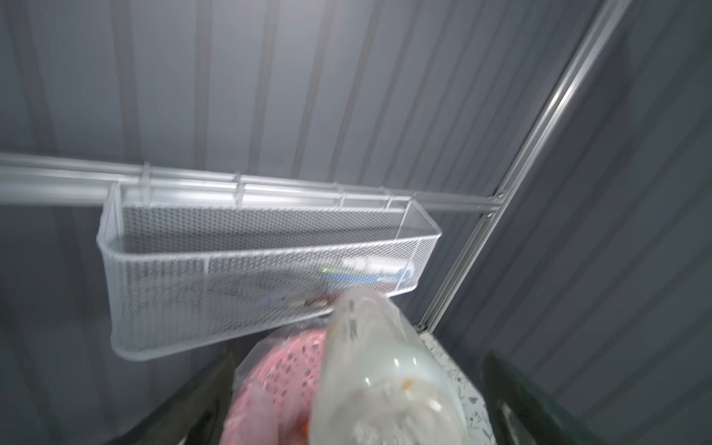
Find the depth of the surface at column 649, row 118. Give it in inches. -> approximately 19.0in
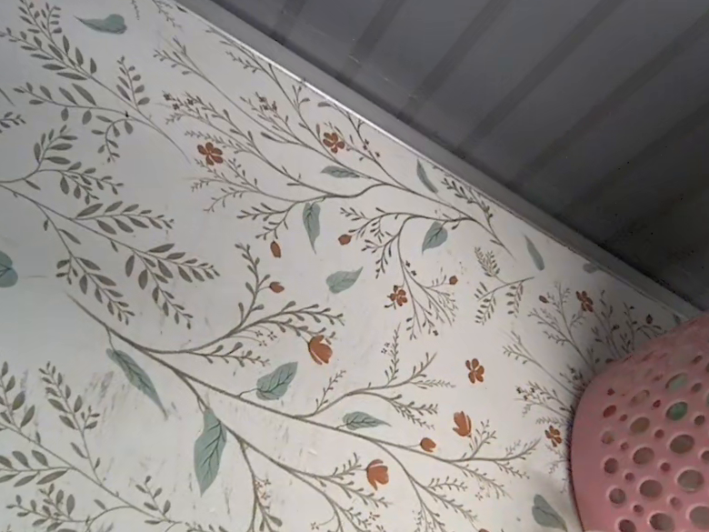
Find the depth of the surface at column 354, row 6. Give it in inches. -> approximately 17.7in
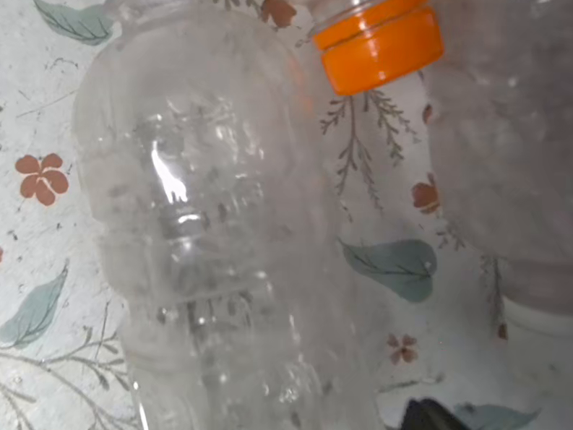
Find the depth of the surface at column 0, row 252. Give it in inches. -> approximately 5.7in
